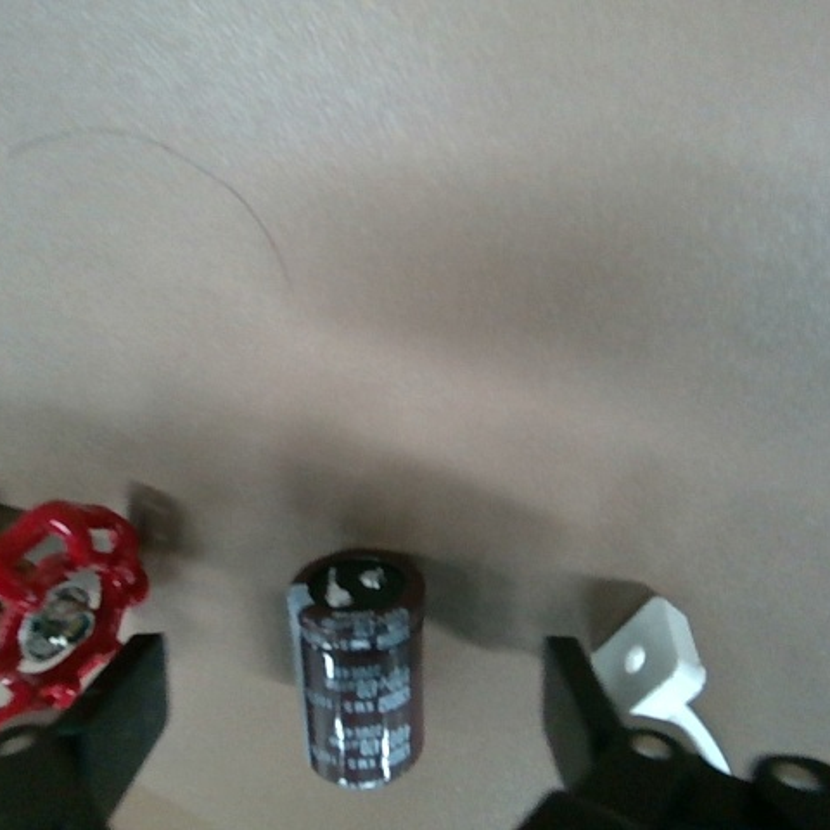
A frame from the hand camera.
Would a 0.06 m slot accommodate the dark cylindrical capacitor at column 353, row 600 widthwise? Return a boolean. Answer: True
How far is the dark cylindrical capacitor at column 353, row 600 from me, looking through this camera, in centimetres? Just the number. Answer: 14.2
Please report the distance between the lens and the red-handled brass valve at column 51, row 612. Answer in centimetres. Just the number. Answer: 14.0
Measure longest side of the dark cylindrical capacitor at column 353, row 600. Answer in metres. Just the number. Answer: 0.052
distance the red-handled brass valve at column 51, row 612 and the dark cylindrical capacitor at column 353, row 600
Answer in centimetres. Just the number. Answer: 6.4
